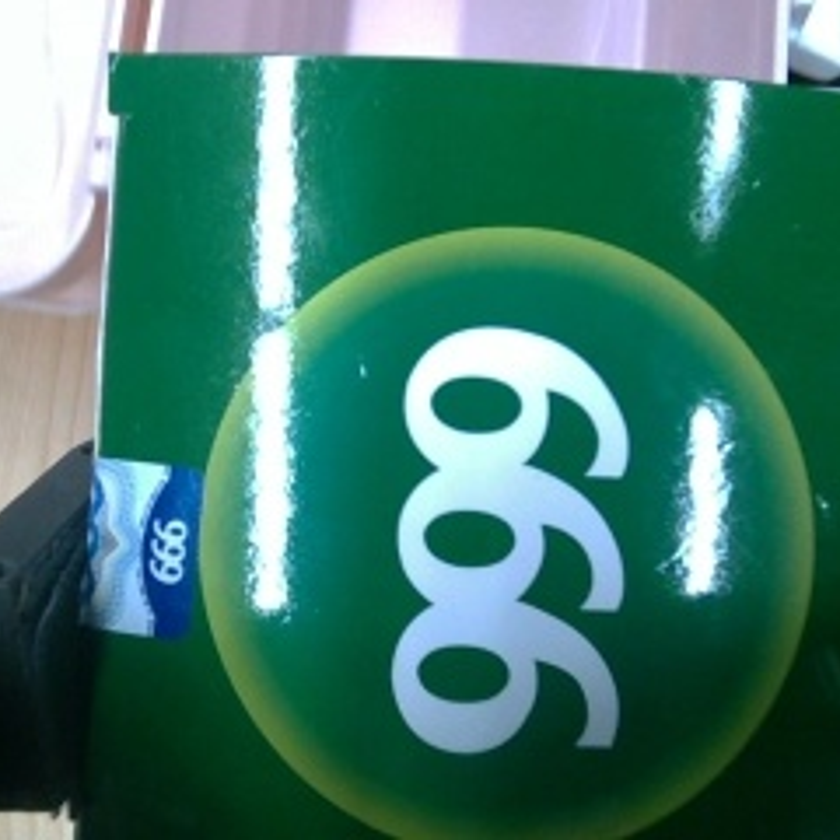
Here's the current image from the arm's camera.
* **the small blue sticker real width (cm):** 1.0
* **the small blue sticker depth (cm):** 7.1
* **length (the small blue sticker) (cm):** 1.6
